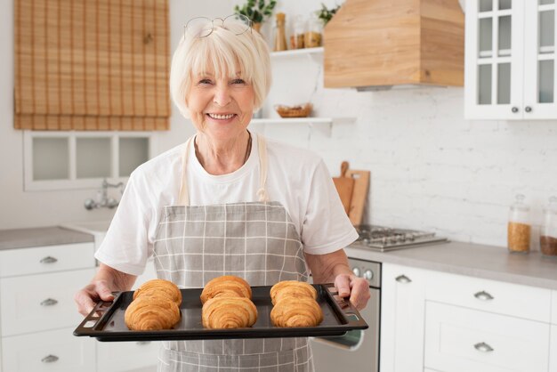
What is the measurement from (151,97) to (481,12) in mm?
2164

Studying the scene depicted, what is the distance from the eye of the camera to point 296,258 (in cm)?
199

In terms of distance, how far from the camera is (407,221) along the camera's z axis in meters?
4.16

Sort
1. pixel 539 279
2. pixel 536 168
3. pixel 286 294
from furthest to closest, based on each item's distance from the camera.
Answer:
pixel 536 168, pixel 539 279, pixel 286 294

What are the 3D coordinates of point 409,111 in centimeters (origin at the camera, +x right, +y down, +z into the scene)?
(72, -41, 411)

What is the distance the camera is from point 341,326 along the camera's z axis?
1525mm

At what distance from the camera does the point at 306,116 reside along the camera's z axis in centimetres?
458

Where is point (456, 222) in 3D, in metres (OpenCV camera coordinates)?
(0.93, 0.19, 3.92)

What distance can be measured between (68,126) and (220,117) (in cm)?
269

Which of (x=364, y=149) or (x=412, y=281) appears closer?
(x=412, y=281)

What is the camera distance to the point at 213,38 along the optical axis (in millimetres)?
1862

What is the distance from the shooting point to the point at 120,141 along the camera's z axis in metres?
4.71

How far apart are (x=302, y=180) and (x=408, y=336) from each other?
5.54 ft

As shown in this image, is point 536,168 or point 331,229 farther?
point 536,168

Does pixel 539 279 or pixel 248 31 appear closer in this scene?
pixel 248 31

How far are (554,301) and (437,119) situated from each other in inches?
53.4

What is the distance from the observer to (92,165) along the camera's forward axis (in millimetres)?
4586

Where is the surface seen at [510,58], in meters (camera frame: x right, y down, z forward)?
(1.02, -0.56, 3.31)

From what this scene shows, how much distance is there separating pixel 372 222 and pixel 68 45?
79.5 inches

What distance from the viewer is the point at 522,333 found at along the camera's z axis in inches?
118

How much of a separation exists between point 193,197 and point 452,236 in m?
2.29

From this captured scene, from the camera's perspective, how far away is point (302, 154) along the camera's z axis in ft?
6.57

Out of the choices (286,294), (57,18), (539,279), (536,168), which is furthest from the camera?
(57,18)
